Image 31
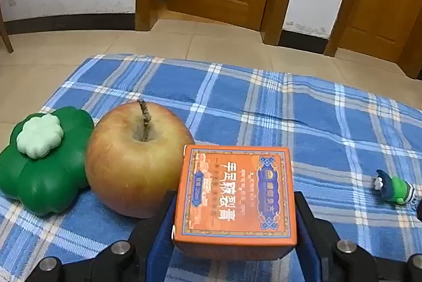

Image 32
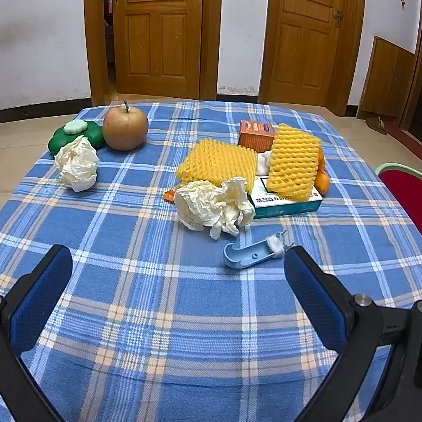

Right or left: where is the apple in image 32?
Left.
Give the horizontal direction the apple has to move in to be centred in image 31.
Right.
